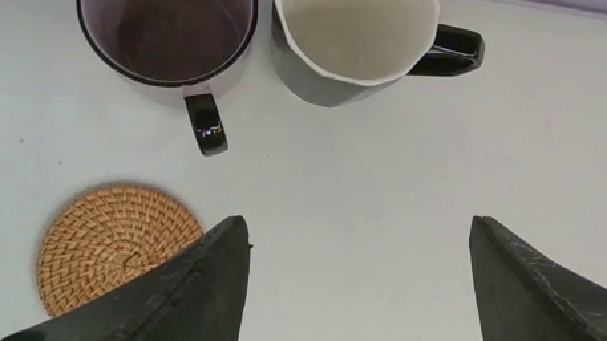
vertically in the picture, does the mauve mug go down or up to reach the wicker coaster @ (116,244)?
down
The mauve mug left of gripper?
yes
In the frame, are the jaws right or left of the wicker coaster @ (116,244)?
right
